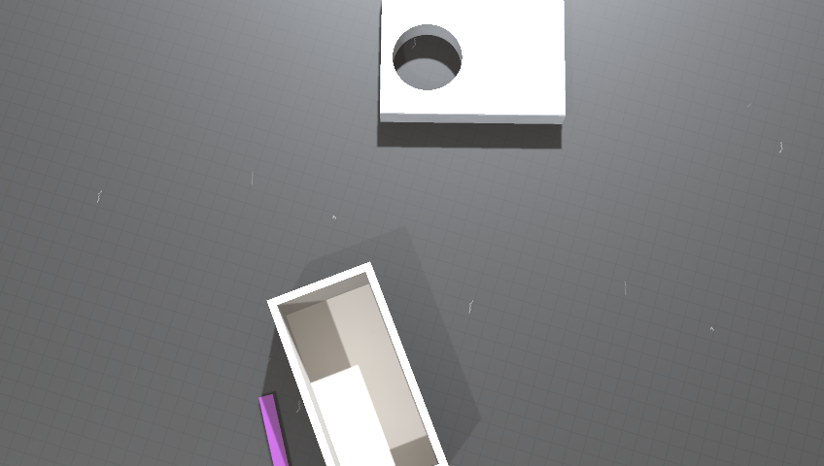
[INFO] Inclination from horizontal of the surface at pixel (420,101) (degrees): 0
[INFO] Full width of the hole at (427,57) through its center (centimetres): 4
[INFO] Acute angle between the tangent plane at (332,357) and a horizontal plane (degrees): 0
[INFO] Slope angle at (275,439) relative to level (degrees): 0
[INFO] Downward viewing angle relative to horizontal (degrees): 78
